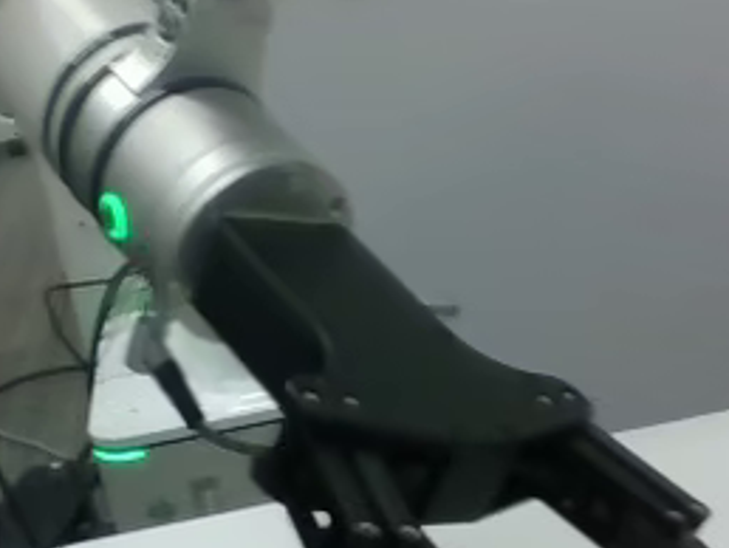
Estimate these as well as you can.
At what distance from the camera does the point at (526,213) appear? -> I'd say 76.7 cm.
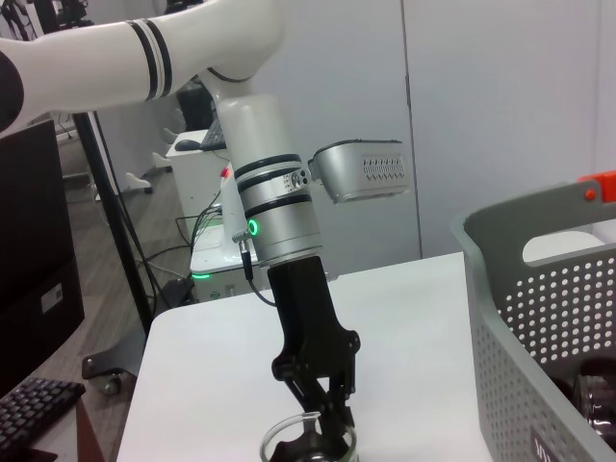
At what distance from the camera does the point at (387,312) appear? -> I'd say 67.3 cm.
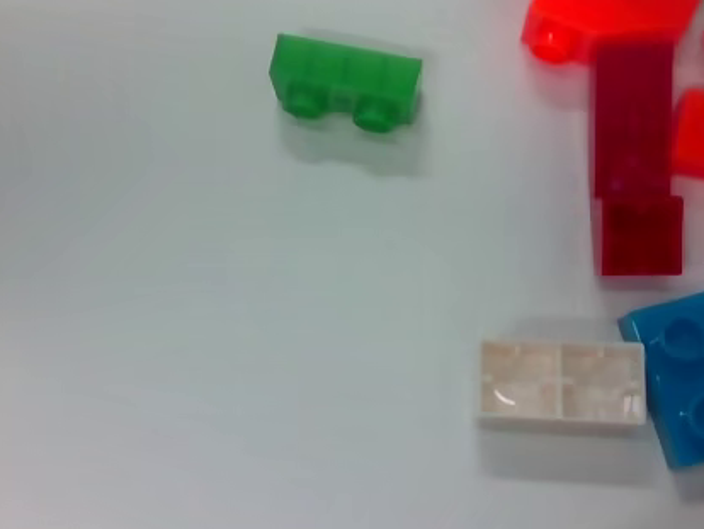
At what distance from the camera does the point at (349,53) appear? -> I'd say 22.2 cm.
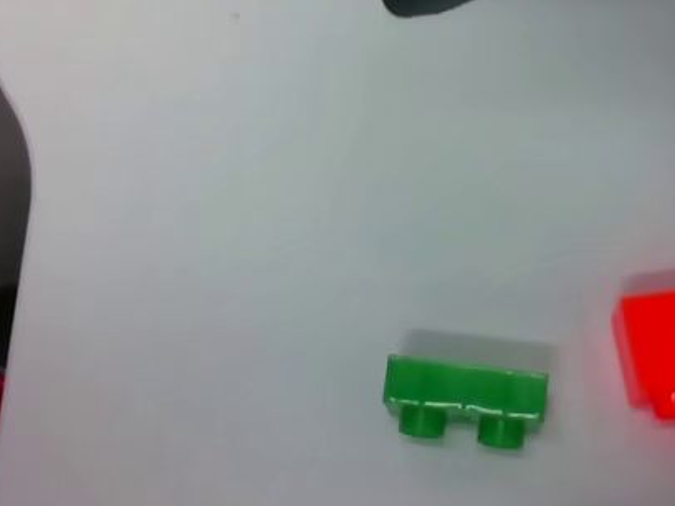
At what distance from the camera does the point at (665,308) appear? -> I'd say 19.7 cm.
